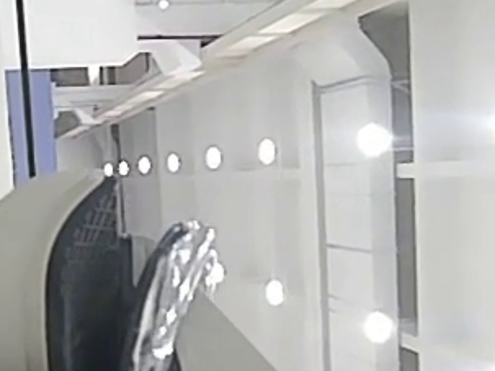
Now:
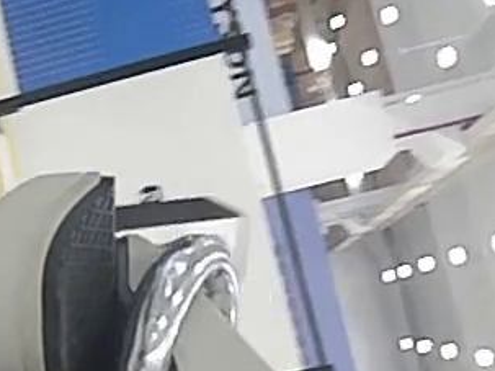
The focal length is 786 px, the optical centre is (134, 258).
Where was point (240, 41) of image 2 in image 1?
out of view
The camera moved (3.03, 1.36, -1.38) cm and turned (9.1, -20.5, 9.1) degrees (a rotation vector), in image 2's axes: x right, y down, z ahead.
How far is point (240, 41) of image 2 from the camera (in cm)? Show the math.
Match in image 1: out of view, so can't triangulate
Estimated depth ≈ 332.5 cm
